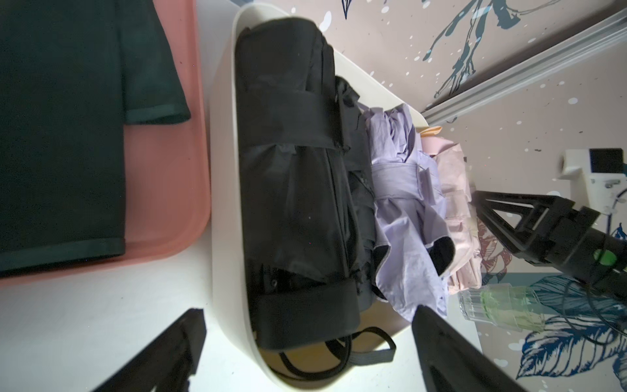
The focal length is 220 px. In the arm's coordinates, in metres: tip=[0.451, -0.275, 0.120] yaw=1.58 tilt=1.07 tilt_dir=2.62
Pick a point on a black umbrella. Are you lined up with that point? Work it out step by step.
Black umbrella: pixel (291, 187)
Going straight down, the gripper lands at: (294, 314)
Gap right in the image ≈ -0.006 m
Gap up in the image ≈ 0.057 m
Image right, in the arm's axes = (cos(yaw), sin(yaw)) = (cos(1.58), sin(1.58)) = (-0.009, 1.000)
Image up, in the arm's axes = (-sin(yaw), cos(yaw)) = (-1.000, -0.009)
Move = gap right × image right + gap up × image up = -0.006 × (-0.009, 1.000) + 0.057 × (-1.000, -0.009) = (-0.057, -0.007) m
Goal = tip + move = (0.451, -0.275) + (-0.057, -0.007) = (0.394, -0.282) m
Length of the move = √((-0.057)² + (-0.007)²) = 0.057 m
Lined up (within 0.02 m)? 0.057 ≥ 0.02, so no
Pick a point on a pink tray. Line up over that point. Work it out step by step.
Pink tray: pixel (170, 203)
Going straight down, the gripper lands at: (294, 314)
Gap right in the image ≈ -0.045 m
Gap up in the image ≈ 0.064 m
Image right, in the arm's axes = (cos(yaw), sin(yaw)) = (cos(1.58), sin(1.58)) = (-0.009, 1.000)
Image up, in the arm's axes = (-sin(yaw), cos(yaw)) = (-1.000, -0.009)
Move = gap right × image right + gap up × image up = -0.045 × (-0.009, 1.000) + 0.064 × (-1.000, -0.009) = (-0.064, -0.046) m
Goal = tip + move = (0.451, -0.275) + (-0.064, -0.046) = (0.387, -0.321) m
Length of the move = √((-0.064)² + (-0.046)²) = 0.079 m
Lined up before the move (within 0.02 m)? 0.079 ≥ 0.02, so no
